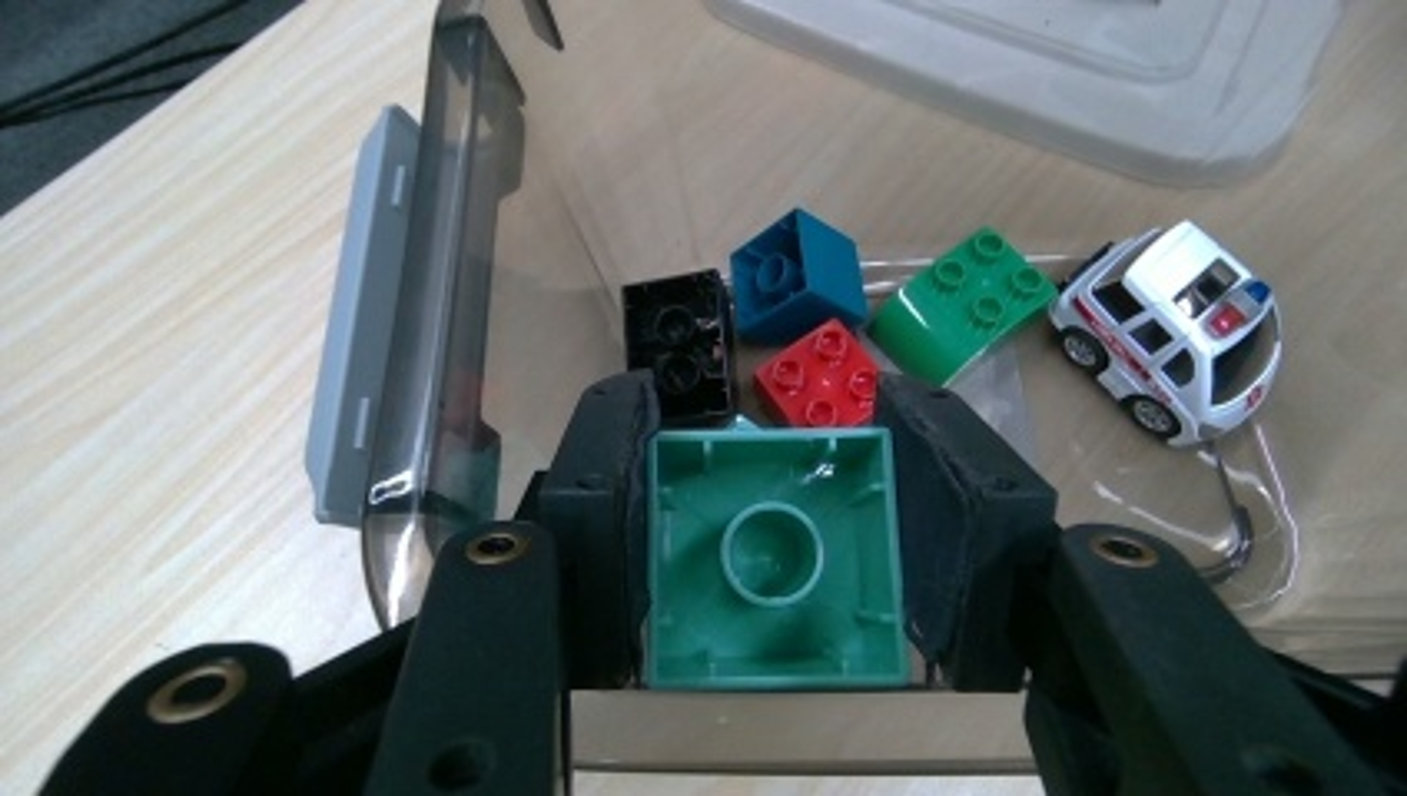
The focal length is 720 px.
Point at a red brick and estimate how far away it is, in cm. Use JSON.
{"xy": [817, 376], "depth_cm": 21.9}
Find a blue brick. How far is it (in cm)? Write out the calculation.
Location: (798, 276)
Edge pixels: (732, 289), (859, 264)
Apparent size = sqrt((859 - 732)^2 + (289 - 264)^2) = 129 px
Physical size ≈ 4.2 cm
Distance = focal length * physical size / apparent size = 720 * 4.2 / 129 = 23.4 cm
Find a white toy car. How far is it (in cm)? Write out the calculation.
Location: (1176, 326)
Edge pixels: (1100, 257), (1257, 406)
Apparent size = sqrt((1257 - 1100)^2 + (406 - 257)^2) = 216 px
Physical size ≈ 6.2 cm
Distance = focal length * physical size / apparent size = 720 * 6.2 / 216 = 20.7 cm
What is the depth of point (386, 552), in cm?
10.2
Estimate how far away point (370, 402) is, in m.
0.134
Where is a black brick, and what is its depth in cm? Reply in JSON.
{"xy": [675, 339], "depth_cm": 22.5}
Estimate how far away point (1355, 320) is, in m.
0.237
